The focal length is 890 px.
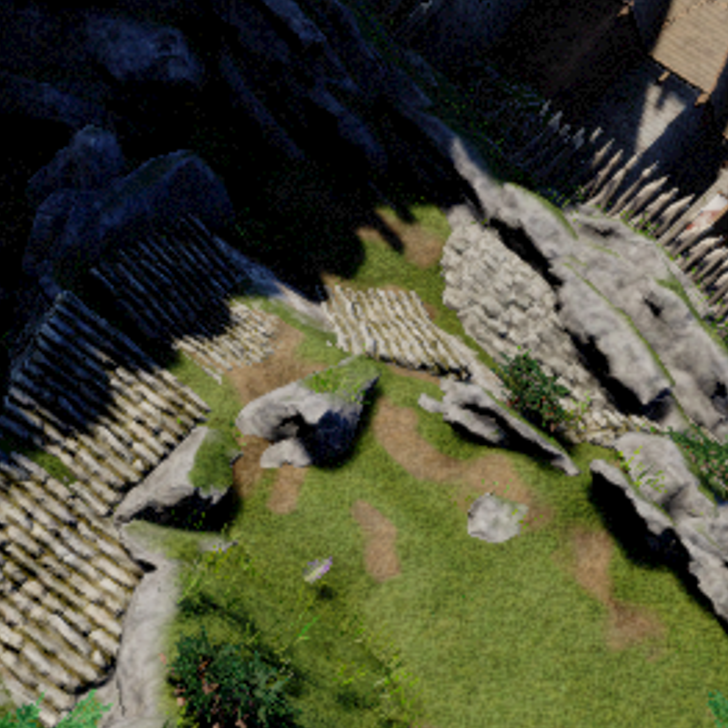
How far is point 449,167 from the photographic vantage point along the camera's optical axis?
94.6ft

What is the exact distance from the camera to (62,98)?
2458 centimetres

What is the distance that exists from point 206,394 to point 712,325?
47.5 feet

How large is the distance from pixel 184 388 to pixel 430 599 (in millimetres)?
6981

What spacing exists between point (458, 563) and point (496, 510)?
1604mm

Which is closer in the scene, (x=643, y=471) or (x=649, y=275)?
(x=643, y=471)

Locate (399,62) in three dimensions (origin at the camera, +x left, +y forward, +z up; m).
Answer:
(-0.85, 29.77, 8.91)

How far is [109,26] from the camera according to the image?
25.1 metres

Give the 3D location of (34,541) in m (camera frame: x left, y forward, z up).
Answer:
(5.99, 15.15, -3.21)

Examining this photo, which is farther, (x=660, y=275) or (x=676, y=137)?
(x=676, y=137)

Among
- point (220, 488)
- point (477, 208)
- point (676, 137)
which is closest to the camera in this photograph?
point (220, 488)

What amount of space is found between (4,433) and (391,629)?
8384 millimetres

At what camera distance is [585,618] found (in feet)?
58.9

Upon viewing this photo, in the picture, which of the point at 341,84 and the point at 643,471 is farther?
the point at 341,84

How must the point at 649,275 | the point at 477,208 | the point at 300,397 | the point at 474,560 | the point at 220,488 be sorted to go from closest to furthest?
the point at 220,488 < the point at 474,560 < the point at 300,397 < the point at 649,275 < the point at 477,208

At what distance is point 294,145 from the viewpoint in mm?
27990

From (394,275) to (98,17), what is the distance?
10835mm

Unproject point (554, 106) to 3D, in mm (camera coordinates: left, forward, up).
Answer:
(-6595, 35686, 8880)

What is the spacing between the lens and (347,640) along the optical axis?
52.5 feet

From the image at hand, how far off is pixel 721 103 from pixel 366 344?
69.5ft

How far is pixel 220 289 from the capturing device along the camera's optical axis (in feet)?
74.4

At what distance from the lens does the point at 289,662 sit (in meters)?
14.3

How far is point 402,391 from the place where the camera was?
70.5ft
